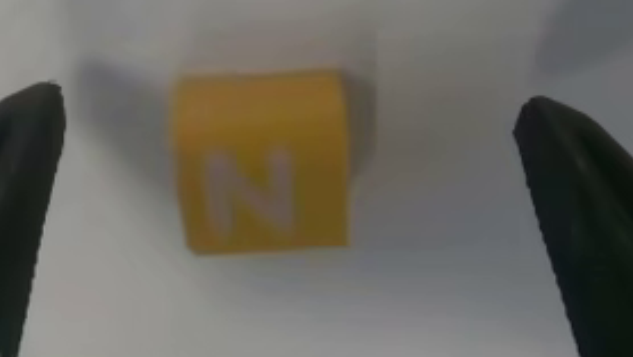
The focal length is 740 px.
far object pixel x=178, y=164 vs pixel x=62, y=314: pixel x=62, y=314
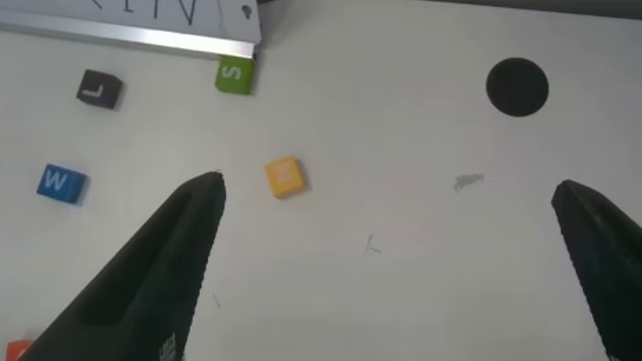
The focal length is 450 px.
far object pixel x=94, y=81 vs pixel x=382, y=350: pixel x=94, y=81
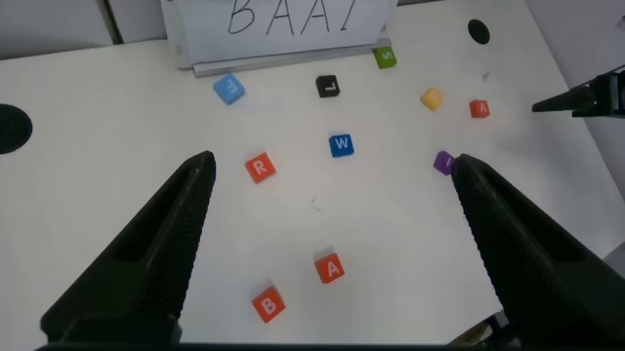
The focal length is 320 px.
far object pixel x=384, y=118 vs pixel x=458, y=40: pixel x=458, y=40
